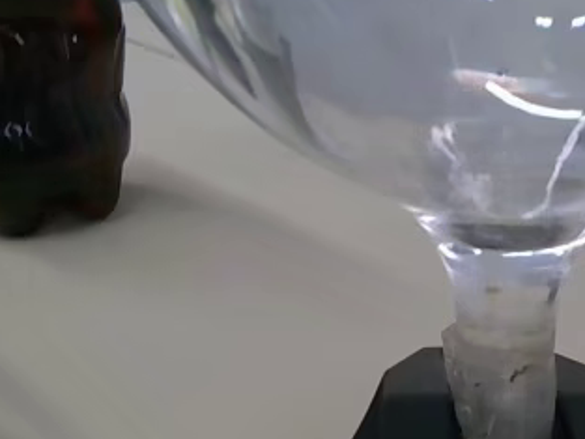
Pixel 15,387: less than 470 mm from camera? yes
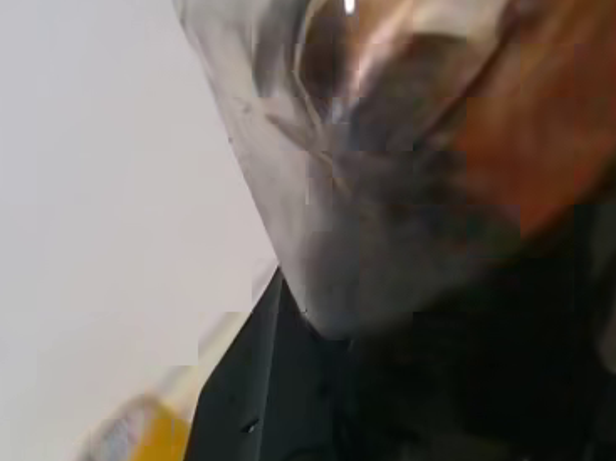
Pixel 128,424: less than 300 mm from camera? no
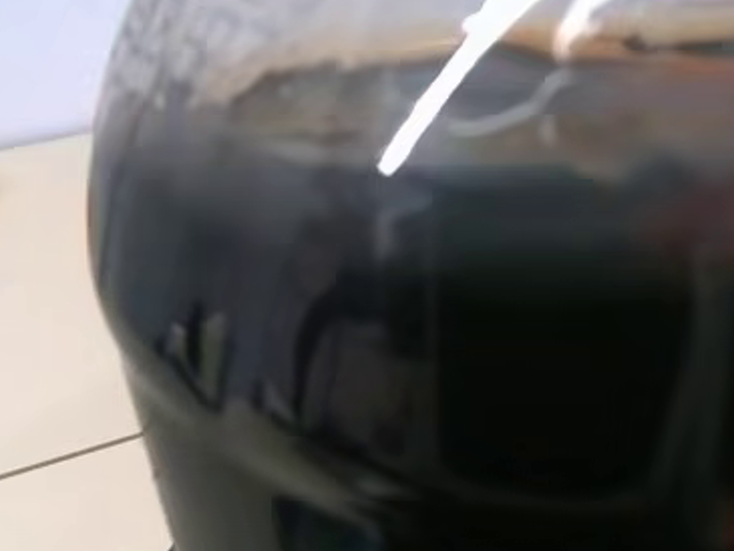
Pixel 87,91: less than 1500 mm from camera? yes
